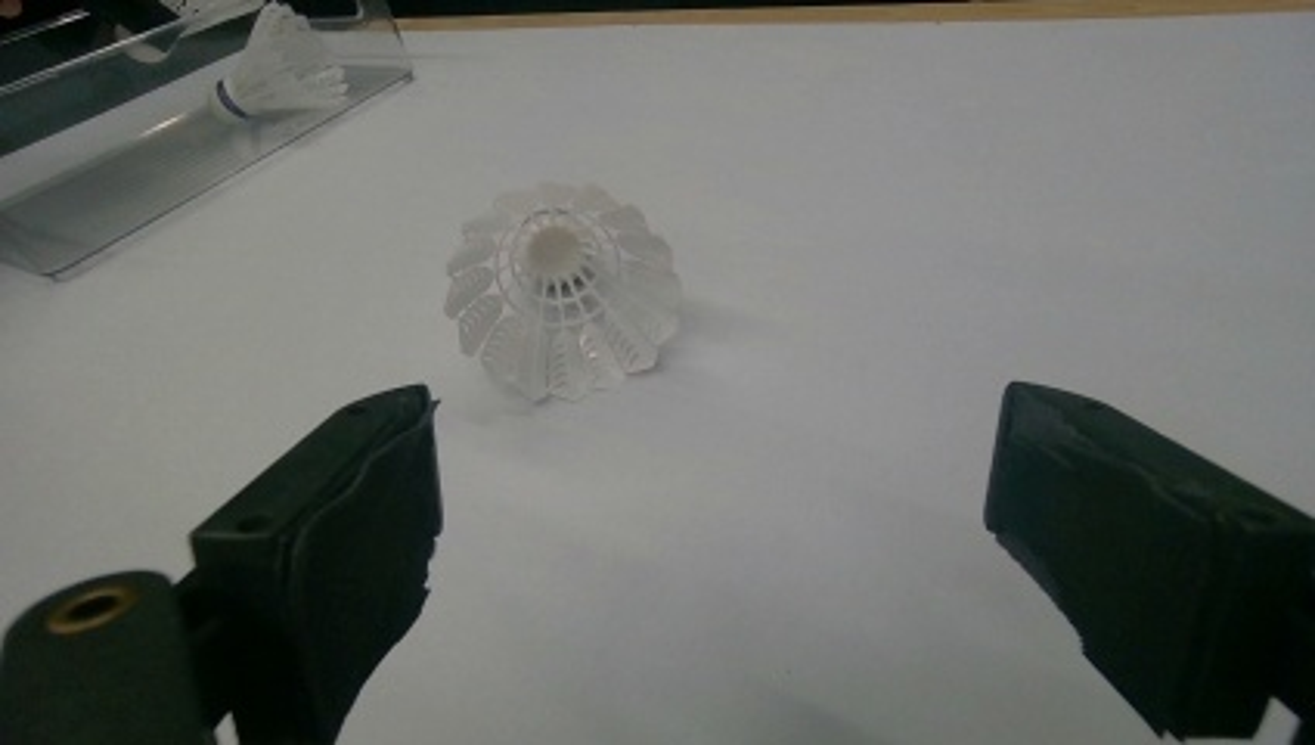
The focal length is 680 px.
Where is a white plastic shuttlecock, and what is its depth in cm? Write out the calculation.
Pixel: (562, 293)
Opposite edges: (461, 326), (668, 251)
Size in pixels = sqrt((668 - 461)^2 + (326 - 251)^2) = 220 px
True size: about 6.2 cm
Depth = focal length * true size / size in pixels = 680 * 6.2 / 220 = 19.2 cm
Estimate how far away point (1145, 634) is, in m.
0.069
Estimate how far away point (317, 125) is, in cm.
42.4
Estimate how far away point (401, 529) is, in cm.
8.1
